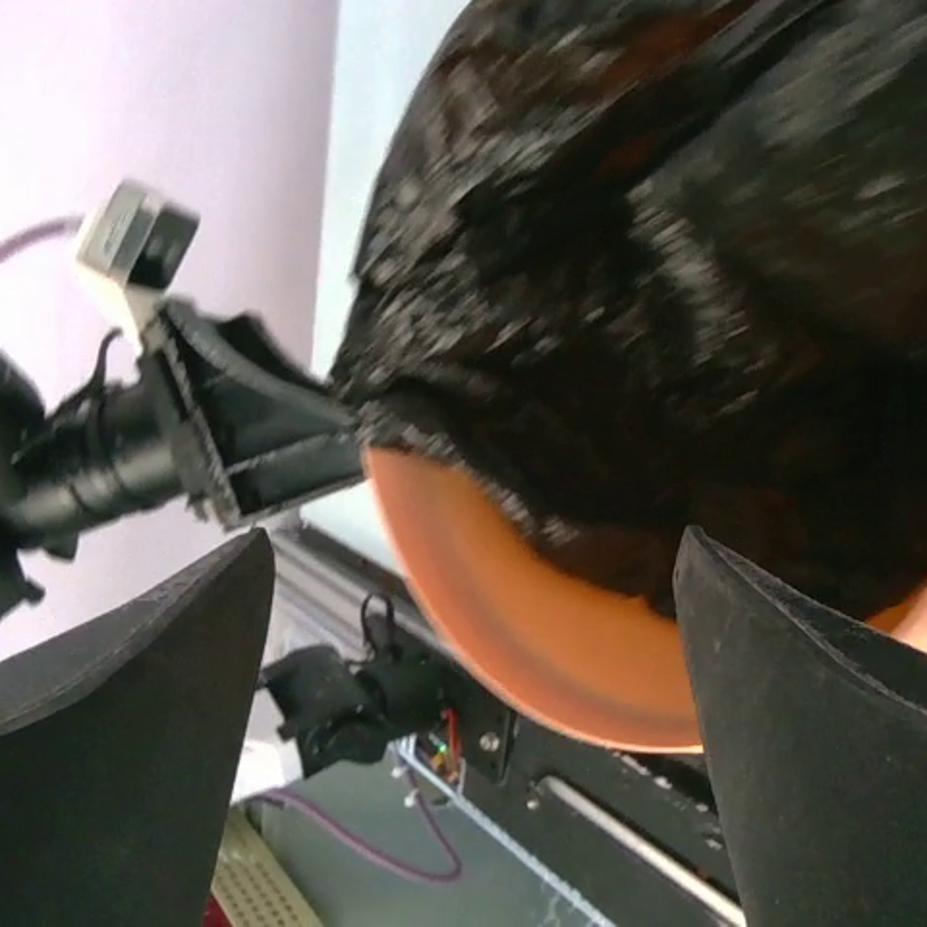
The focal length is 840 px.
Tell me the along-axis distance from the gripper's tips to the black trash bag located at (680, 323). In mm, please. No need to be exact.
Answer: 126
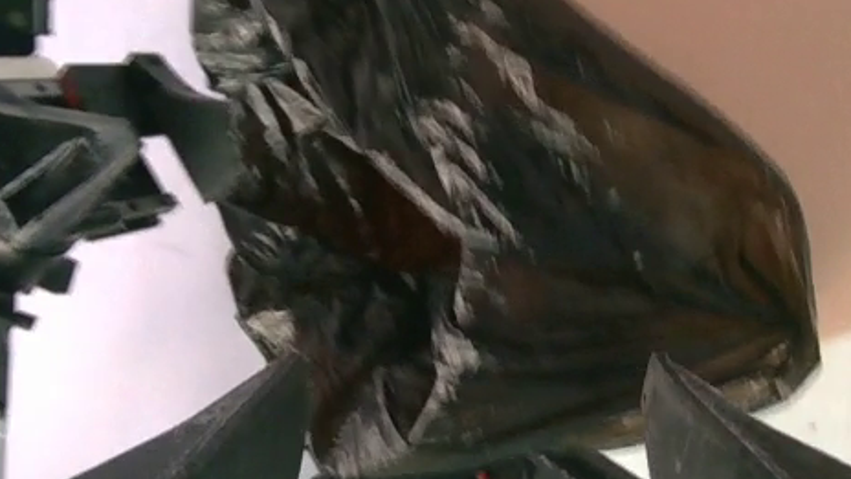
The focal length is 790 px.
Tell me the along-axis distance from the gripper's tips to the black trash bag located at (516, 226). In mm, please. No need to be exact.
Answer: 38
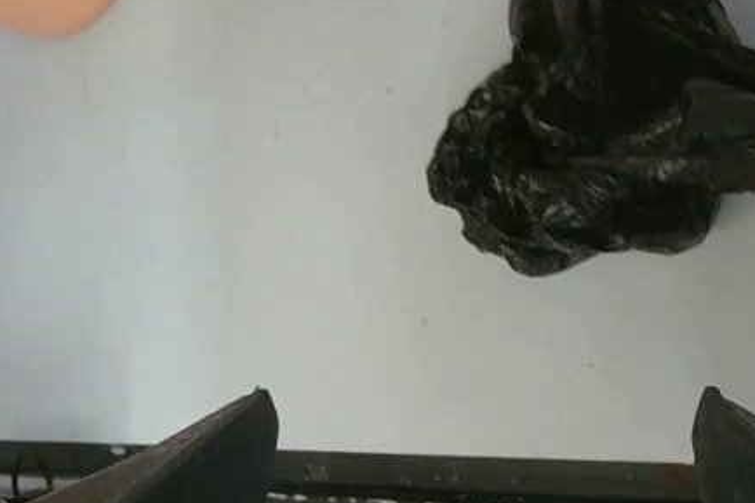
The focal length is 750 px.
Tell me the along-axis distance from the gripper's tips to the black trash bag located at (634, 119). In mm, please. No need to be exact.
Answer: 195
